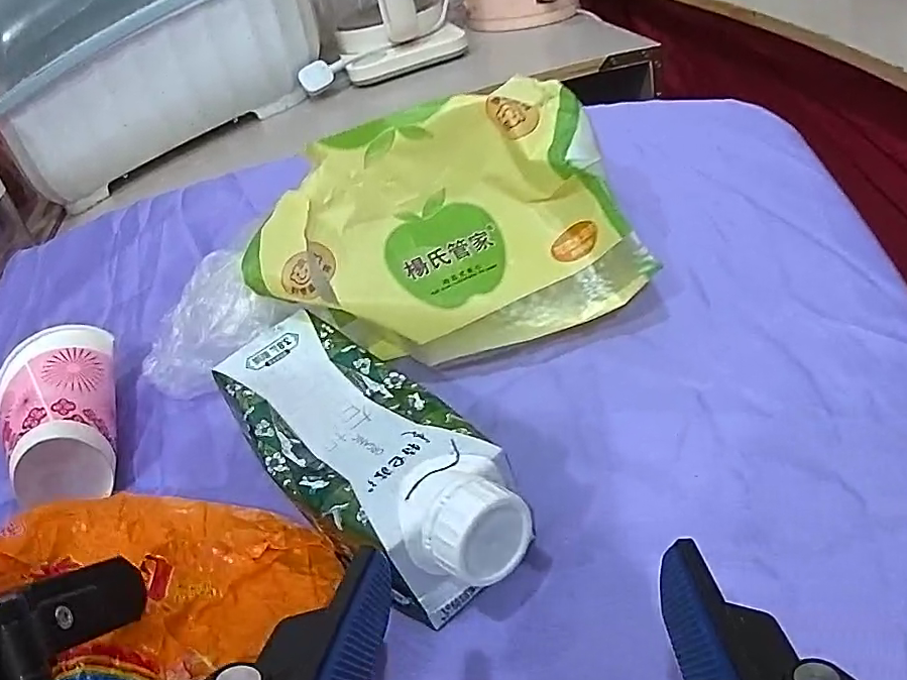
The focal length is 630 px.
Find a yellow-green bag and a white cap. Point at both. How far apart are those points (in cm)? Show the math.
Yellow-green bag: pixel (461, 225), depth ≈ 24.0 cm
White cap: pixel (467, 530), depth ≈ 15.6 cm
Difference across the image ≈ 10.3 cm
Depth difference = 24.0 - 15.6 = 8.4 cm
Distance = sqrt(difference across the image^2 + depth difference^2) = sqrt(10.3^2 + 8.4^2) = 13.3 cm
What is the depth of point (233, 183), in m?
0.408
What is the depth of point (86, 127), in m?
0.495
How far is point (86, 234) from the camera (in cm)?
42.9
